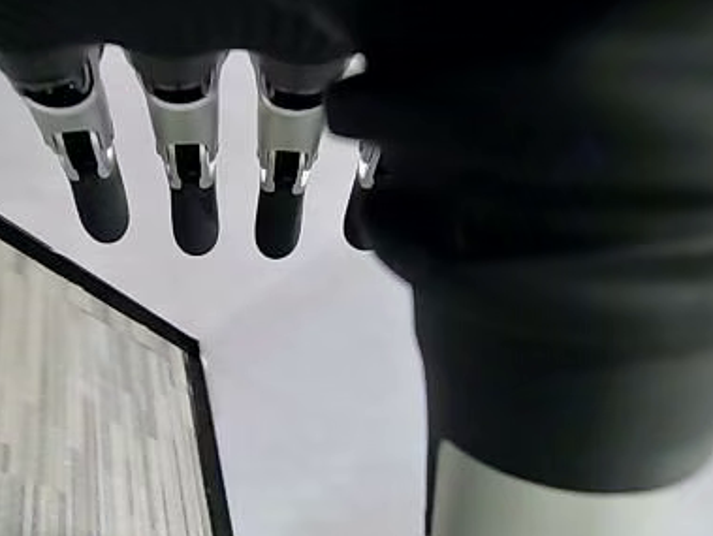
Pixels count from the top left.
Report the depth value at the spot at pixel (217, 375).
[A] 2304 millimeters [B] 1271 millimeters
[B] 1271 millimeters
How far apart, point to point, are the spot at pixel (27, 63) and the spot at pixel (96, 313)?
[A] 361 millimeters [B] 1044 millimeters [C] 515 millimeters [D] 733 millimeters
[B] 1044 millimeters
I'm wondering how far the spot at pixel (657, 382) is from the spot at pixel (264, 508).
[A] 1700 millimeters [B] 1079 millimeters
[B] 1079 millimeters
Is distance camera to the spot at pixel (264, 508) smaller than 810 millimeters?
[A] No [B] Yes
[A] No
If you measured from the camera, would the spot at pixel (657, 382) or the spot at pixel (27, 63) be closer?
[A] the spot at pixel (27, 63) [B] the spot at pixel (657, 382)
[B] the spot at pixel (657, 382)
how far the spot at pixel (640, 465) from the spot at pixel (217, 375)
[A] 1266 millimeters [B] 2078 millimeters [C] 771 millimeters
[A] 1266 millimeters
At what distance from the camera does the spot at pixel (316, 51) appear?
[A] 22 millimeters [B] 43 millimeters [C] 84 millimeters
[C] 84 millimeters
